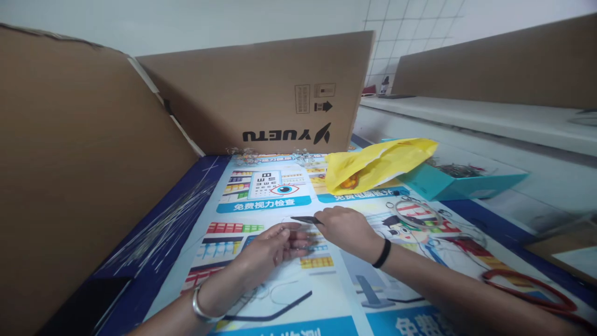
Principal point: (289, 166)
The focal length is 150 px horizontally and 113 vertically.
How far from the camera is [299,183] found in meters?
0.465

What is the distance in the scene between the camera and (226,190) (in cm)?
46.4

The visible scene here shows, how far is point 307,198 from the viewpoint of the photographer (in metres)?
0.407

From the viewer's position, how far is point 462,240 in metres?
0.278

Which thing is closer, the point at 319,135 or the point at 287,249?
the point at 287,249

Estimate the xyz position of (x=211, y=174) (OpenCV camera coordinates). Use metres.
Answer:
(-0.292, 0.041, 0.552)

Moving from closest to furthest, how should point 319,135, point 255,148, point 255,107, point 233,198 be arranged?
point 233,198 → point 255,107 → point 319,135 → point 255,148

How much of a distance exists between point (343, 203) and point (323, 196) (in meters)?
0.055

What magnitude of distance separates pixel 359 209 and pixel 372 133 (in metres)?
0.677

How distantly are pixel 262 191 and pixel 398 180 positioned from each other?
1.362 ft

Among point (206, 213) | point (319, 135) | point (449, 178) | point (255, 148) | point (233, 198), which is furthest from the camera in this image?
point (255, 148)

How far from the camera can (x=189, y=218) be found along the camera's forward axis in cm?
37.3

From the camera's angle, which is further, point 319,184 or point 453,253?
point 319,184

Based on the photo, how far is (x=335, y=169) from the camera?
1.542 feet

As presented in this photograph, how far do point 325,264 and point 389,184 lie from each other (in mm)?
337

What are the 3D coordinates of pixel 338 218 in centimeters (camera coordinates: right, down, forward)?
(8.1, 11.3, 24.2)

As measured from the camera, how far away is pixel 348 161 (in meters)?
0.479

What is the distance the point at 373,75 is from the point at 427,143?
0.941m

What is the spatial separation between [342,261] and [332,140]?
19.51 inches

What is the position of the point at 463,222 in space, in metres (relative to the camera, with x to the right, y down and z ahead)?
(0.368, 0.157, 0.310)

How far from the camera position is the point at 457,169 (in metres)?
0.363

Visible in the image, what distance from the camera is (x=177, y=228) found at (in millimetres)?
349

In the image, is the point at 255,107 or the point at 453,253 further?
the point at 255,107
